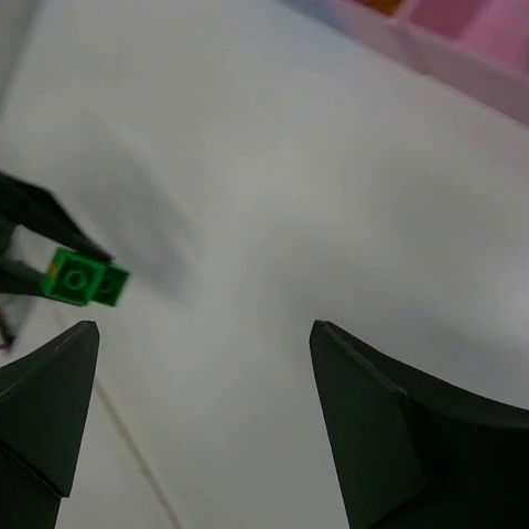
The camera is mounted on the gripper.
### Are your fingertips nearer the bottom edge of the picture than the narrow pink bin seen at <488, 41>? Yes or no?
yes

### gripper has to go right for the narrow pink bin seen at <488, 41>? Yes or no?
yes

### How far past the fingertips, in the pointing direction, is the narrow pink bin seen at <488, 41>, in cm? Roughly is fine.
21 cm

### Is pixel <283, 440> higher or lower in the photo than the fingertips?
lower

